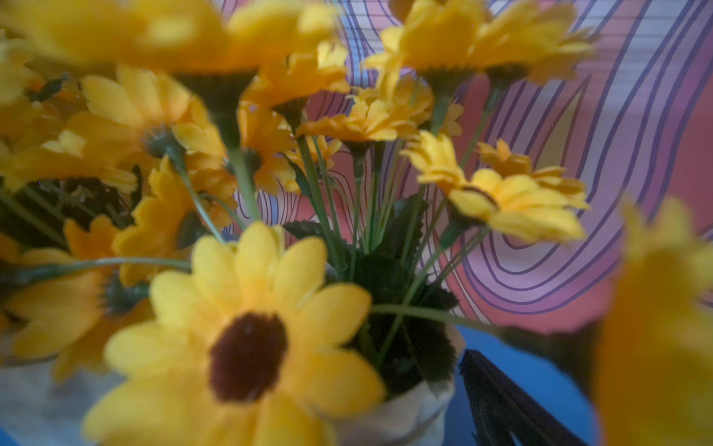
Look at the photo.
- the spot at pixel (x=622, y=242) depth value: 0.29 m
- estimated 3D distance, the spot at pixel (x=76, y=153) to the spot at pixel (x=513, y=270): 0.44 m
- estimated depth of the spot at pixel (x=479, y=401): 0.08 m
